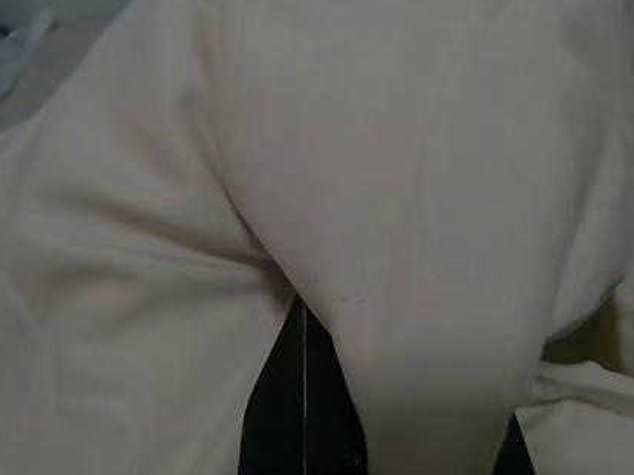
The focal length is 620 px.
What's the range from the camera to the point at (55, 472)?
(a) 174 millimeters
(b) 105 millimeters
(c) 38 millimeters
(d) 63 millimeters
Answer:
(b) 105 millimeters
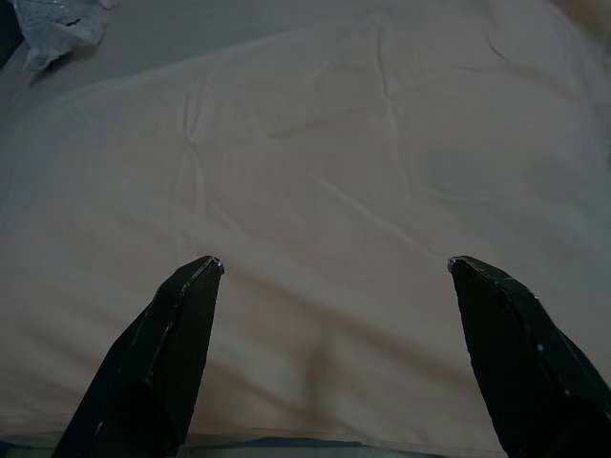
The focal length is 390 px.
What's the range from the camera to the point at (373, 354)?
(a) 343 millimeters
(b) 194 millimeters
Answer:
(b) 194 millimeters
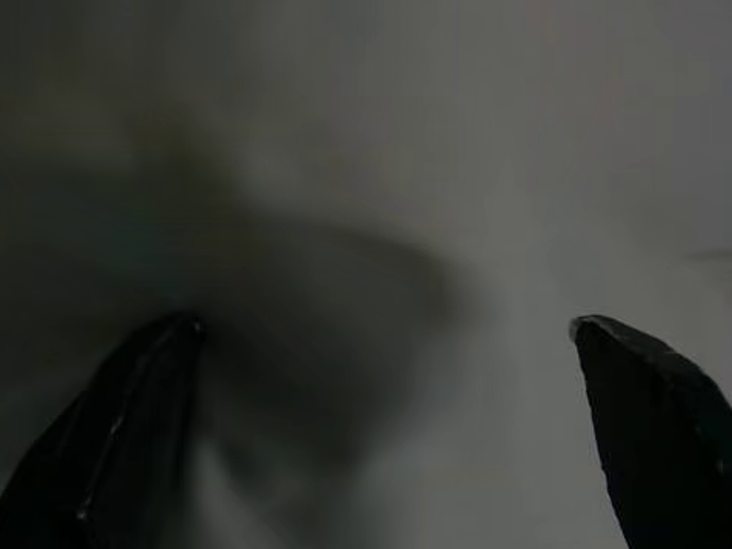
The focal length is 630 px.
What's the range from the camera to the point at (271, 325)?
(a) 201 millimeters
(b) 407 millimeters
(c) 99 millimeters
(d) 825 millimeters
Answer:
(c) 99 millimeters
